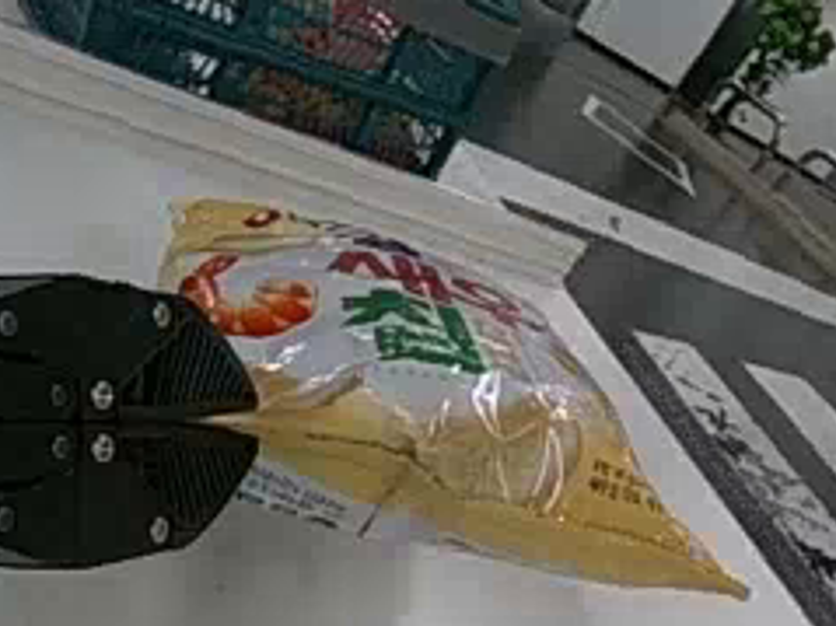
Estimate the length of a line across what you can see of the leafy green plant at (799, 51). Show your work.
True span ≈ 74.8 cm
Endpoints: (758, 40), (828, 60)
Span in pixels = √((828 − 758)² + (60 − 40)²) = 73 px
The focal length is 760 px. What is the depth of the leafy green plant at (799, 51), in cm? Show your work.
Distance from the camera = focal length × true span / span in pixels = 760 × 74.8 / 73 = 778.7 cm
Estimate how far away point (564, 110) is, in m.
5.57
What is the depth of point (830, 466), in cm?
300.2
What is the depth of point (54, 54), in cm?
41.9
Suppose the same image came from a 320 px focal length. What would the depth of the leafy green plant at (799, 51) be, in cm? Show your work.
Distance from the camera = focal length × true span / span in pixels = 320 × 74.8 / 73 = 327.9 cm
